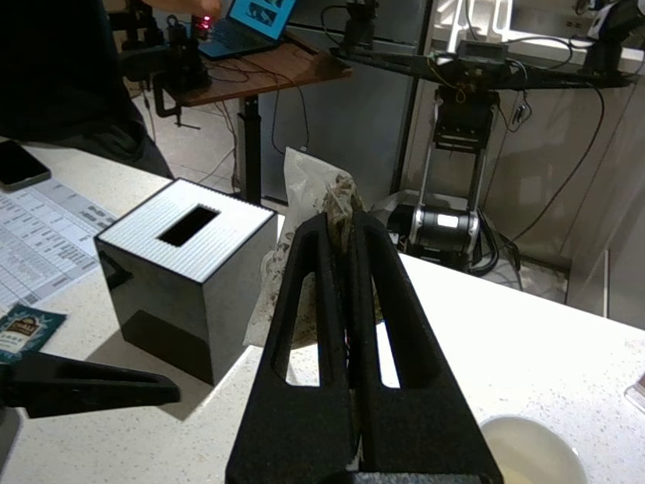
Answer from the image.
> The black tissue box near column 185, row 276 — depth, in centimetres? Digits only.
44.1
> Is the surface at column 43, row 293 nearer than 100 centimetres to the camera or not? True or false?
true
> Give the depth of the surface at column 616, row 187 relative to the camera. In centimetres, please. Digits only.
150.5
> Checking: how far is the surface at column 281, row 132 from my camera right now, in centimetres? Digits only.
189.3
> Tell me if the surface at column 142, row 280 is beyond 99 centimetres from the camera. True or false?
false
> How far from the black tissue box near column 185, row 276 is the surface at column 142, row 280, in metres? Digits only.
0.063
